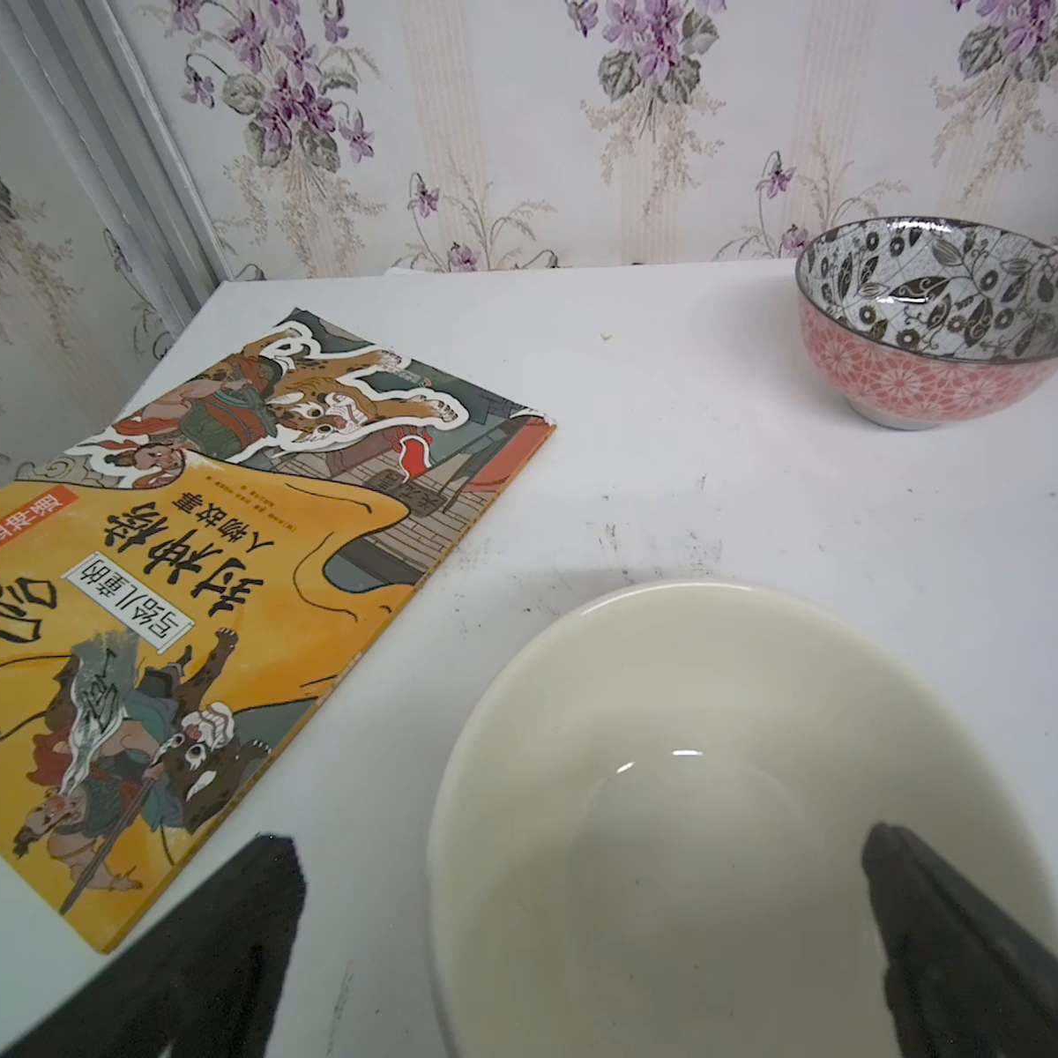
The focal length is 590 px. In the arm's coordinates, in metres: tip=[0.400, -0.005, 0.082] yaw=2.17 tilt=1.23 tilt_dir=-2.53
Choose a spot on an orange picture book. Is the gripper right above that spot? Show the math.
Orange picture book: at (91, 648)
Spot straight below the gripper: (592, 956)
Offset right in the picture ~ -0.172 m
Offset up in the picture ~ 0.082 m
Picture right, in the arm's axes = (cos(yaw), sin(yaw)) = (cos(2.17), sin(2.17)) = (-0.564, 0.826)
Picture up, in the arm's axes = (-sin(yaw), cos(yaw)) = (-0.826, -0.564)
Move = offset right * picture right + offset up * picture up = -0.172 * (-0.564, 0.826) + 0.082 * (-0.826, -0.564) = (0.029, -0.188) m
New position = tip + move = (0.400, -0.005) + (0.029, -0.188) = (0.429, -0.193) m
Distance to move = sqrt(0.029**2 + (-0.188)**2) = 0.190 m
Lined up (within 0.02 m)? 0.190 >= 0.02, so no
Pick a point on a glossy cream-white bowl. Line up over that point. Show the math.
Glossy cream-white bowl: at (690, 747)
Spot straight below the gripper: (592, 956)
Offset right in the picture ~ 0.030 m
Offset up in the picture ~ 0.050 m
Picture right, in the arm's axes = (cos(yaw), sin(yaw)) = (cos(2.17), sin(2.17)) = (-0.564, 0.826)
Picture up, in the arm's axes = (-sin(yaw), cos(yaw)) = (-0.826, -0.564)
Move = offset right * picture right + offset up * picture up = 0.030 * (-0.564, 0.826) + 0.050 * (-0.826, -0.564) = (-0.058, -0.003) m
New position = tip + move = (0.400, -0.005) + (-0.058, -0.003) = (0.342, -0.008) m
Distance to move = sqrt((-0.058)**2 + (-0.003)**2) = 0.058 m
Lined up already (within 0.02 m)? 0.058 >= 0.02, so no
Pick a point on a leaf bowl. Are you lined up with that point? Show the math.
Leaf bowl: at (949, 310)
Spot straight below the gripper: (592, 956)
Offset right in the picture ~ 0.179 m
Offset up in the picture ~ 0.244 m
Picture right, in the arm's axes = (cos(yaw), sin(yaw)) = (cos(2.17), sin(2.17)) = (-0.564, 0.826)
Picture up, in the arm's axes = (-sin(yaw), cos(yaw)) = (-0.826, -0.564)
Move = offset right * picture right + offset up * picture up = 0.179 * (-0.564, 0.826) + 0.244 * (-0.826, -0.564) = (-0.302, 0.010) m
New position = tip + move = (0.400, -0.005) + (-0.302, 0.010) = (0.098, 0.005) m
Distance to move = sqrt((-0.302)**2 + 0.010**2) = 0.302 m
Lined up (within 0.02 m)? 0.302 >= 0.02, so no
